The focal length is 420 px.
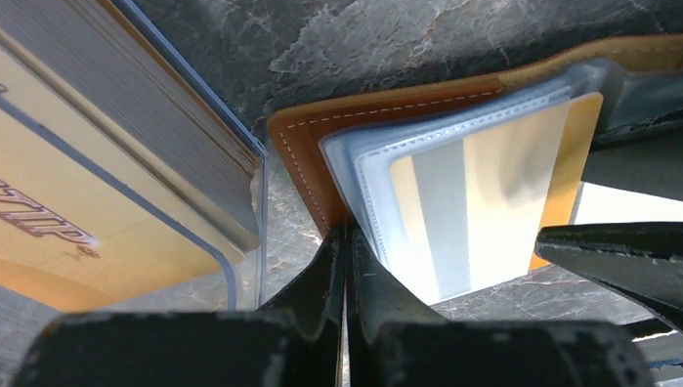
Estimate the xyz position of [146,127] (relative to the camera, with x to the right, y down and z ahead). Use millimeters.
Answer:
(-36, -12, 78)

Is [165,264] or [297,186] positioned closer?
[165,264]

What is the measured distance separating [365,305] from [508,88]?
0.06m

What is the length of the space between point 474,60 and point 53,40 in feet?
0.28

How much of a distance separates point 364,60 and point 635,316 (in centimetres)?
23.6

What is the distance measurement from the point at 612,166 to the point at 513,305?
119 mm

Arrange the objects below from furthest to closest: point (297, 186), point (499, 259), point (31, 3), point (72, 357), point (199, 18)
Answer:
point (499, 259) → point (297, 186) → point (199, 18) → point (31, 3) → point (72, 357)

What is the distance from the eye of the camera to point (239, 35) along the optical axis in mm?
93

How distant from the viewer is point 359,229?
13.3cm

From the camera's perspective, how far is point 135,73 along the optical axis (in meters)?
0.08

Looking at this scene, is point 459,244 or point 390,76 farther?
point 459,244

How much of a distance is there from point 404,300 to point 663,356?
12.33 inches

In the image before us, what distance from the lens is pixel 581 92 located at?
0.10 metres

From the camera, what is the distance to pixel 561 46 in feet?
0.33

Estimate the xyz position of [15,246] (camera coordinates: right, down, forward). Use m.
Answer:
(-0.065, 0.011, 0.085)

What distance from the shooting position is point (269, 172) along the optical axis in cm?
12.7

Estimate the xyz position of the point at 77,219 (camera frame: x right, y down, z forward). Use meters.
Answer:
(-0.050, 0.005, 0.082)

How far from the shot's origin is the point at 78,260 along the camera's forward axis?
91 millimetres

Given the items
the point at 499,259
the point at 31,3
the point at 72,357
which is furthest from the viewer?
the point at 499,259

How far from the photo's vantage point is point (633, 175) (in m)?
0.11

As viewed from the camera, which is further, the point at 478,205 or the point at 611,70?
the point at 478,205

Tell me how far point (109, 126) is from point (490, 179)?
9.5 centimetres

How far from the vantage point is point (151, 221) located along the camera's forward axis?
0.08 meters
